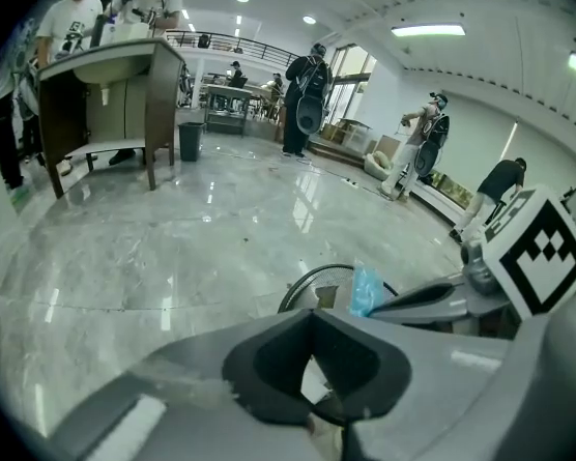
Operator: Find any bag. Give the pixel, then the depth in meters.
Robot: x=365, y=290, 0.17 meters
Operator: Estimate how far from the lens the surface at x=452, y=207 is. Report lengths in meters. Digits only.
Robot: 1.97
